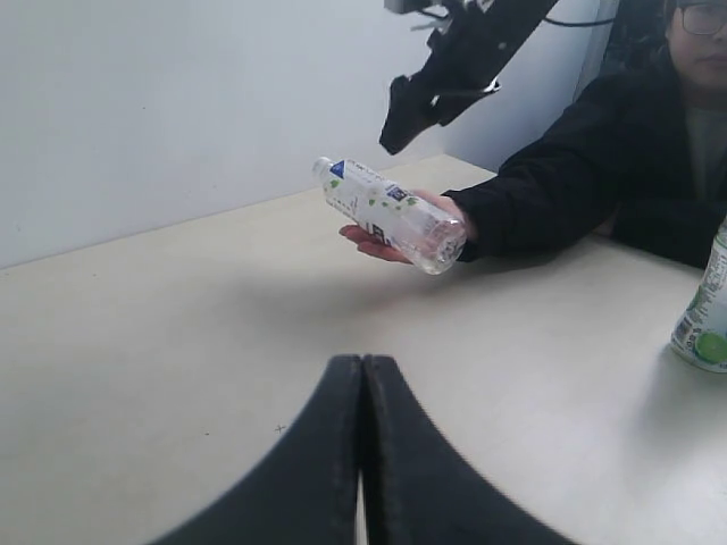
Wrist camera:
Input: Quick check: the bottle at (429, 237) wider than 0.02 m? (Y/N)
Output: Y
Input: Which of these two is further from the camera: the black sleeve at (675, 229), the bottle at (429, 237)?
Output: The black sleeve.
